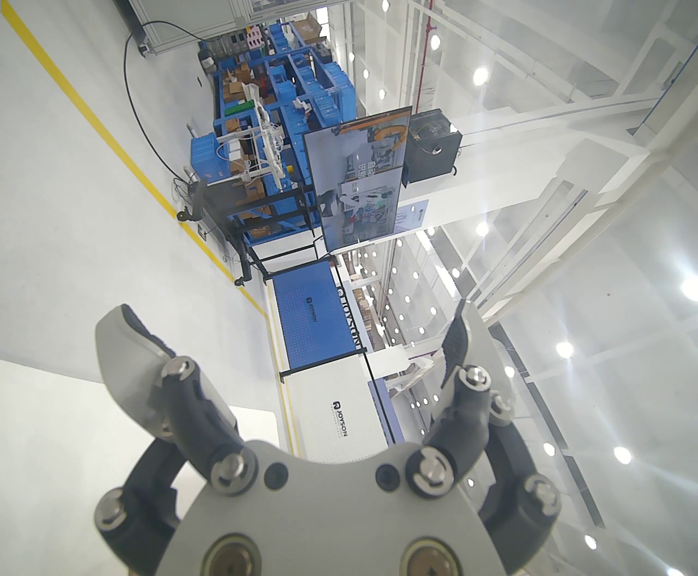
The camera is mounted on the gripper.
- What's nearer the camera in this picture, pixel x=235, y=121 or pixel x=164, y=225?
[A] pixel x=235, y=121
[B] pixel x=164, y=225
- [B] pixel x=164, y=225
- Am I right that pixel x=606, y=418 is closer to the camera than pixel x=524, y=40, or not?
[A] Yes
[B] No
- [B] No
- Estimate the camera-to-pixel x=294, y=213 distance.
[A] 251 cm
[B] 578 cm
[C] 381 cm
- [A] 251 cm
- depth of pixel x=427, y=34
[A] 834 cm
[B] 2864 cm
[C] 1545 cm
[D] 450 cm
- [D] 450 cm
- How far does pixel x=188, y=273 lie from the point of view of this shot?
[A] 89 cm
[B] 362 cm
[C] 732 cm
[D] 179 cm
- [D] 179 cm
